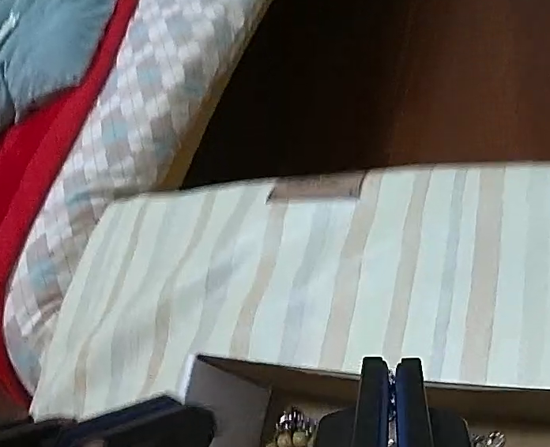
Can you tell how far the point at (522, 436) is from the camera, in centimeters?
Approximately 18.5 cm
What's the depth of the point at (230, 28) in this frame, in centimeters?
Approximately 61.7 cm
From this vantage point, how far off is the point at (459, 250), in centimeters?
Approximately 25.3 cm
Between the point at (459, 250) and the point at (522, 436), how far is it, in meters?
Approximately 0.107 m
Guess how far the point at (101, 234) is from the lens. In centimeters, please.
Approximately 46.1 cm
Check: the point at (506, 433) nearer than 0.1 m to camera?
Nope
